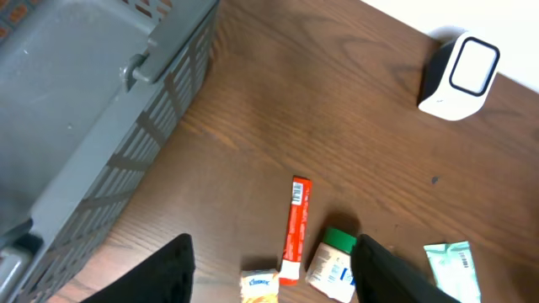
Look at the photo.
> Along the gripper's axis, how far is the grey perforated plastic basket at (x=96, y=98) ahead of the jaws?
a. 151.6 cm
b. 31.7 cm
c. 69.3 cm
b
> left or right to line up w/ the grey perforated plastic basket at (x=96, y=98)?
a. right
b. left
b
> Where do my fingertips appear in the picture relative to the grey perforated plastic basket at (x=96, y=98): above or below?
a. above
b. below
b
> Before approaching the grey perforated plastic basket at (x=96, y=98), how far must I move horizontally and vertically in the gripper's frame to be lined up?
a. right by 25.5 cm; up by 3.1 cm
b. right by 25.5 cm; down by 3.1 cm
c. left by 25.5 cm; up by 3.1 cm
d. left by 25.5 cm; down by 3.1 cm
d
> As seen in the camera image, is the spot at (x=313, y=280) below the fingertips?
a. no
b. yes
b
